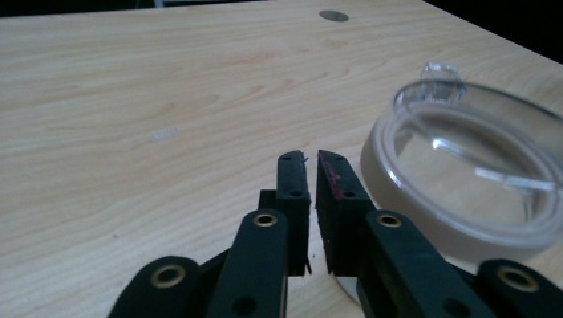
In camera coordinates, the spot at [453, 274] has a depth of 5.3 cm.
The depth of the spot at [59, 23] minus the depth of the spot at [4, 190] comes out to 16.3 cm.
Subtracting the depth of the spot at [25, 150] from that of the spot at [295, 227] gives -13.4 cm.
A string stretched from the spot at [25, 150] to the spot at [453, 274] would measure 27.7 cm.
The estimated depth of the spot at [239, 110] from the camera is 27.4 cm.
